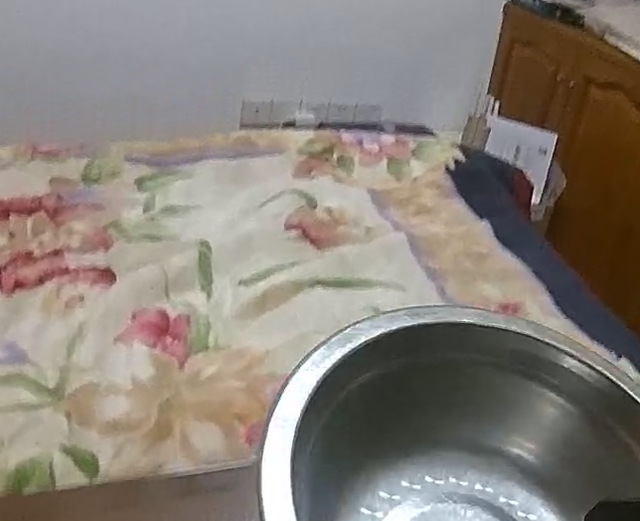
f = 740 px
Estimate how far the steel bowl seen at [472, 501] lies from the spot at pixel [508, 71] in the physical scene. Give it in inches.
81.3 in.
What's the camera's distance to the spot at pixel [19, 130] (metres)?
1.847 m.
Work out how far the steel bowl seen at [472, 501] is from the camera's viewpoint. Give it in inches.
7.9 in.
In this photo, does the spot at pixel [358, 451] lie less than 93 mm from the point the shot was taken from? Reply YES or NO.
NO.
